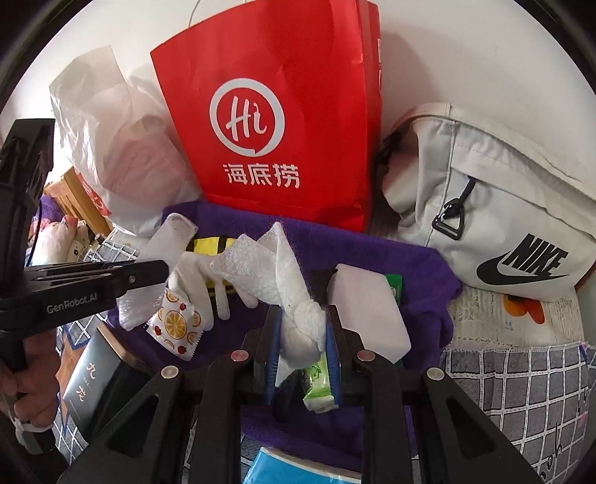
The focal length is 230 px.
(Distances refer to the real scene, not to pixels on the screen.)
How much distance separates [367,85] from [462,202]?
0.133 metres

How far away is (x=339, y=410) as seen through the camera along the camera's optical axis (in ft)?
0.497

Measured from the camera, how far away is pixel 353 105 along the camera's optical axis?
0.493 ft

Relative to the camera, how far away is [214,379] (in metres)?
0.061

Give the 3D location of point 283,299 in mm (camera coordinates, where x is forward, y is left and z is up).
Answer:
(126, 11, -26)

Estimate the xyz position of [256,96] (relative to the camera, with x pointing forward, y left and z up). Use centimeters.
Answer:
(16.4, 4.1, 13.8)

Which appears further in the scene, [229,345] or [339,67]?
[229,345]

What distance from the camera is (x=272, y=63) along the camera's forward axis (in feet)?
0.450

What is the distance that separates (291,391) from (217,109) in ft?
0.870

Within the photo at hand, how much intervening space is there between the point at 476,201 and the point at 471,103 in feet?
0.500

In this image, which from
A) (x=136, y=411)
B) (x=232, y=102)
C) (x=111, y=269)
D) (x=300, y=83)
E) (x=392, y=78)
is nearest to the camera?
(x=136, y=411)

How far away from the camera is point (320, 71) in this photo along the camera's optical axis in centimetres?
13.5

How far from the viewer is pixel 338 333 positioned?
0.091 meters

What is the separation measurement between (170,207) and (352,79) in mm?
283

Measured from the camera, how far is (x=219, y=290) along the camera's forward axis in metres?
0.210

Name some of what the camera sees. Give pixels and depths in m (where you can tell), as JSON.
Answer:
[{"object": "purple towel", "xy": [417, 268], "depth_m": 0.210}, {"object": "crumpled white tissue cloth", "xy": [276, 268], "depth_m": 0.134}, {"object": "blue packet", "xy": [298, 465]}, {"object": "dark booklet", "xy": [93, 380]}, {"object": "white sponge block", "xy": [369, 309], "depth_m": 0.155}, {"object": "orange-print sachet", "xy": [175, 320], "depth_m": 0.186}]

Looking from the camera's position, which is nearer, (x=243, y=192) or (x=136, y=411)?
(x=136, y=411)

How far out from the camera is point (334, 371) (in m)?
0.074
